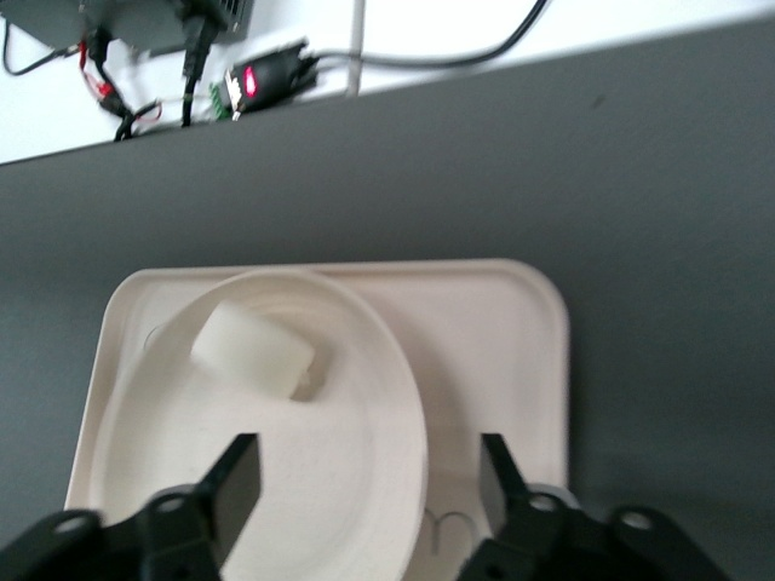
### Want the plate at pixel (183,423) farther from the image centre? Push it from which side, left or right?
Right

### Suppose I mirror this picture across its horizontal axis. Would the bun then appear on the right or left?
Left

